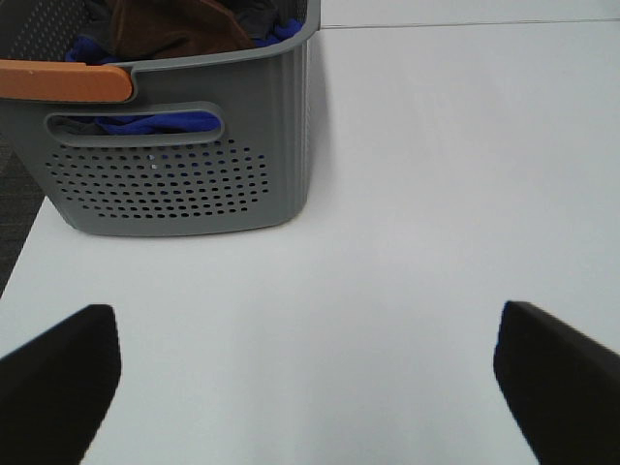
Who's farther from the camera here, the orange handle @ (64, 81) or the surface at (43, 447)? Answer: orange handle @ (64, 81)
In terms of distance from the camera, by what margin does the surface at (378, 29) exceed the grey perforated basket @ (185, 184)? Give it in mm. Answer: 290
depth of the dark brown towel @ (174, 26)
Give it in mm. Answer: 482
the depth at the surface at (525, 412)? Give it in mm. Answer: 109
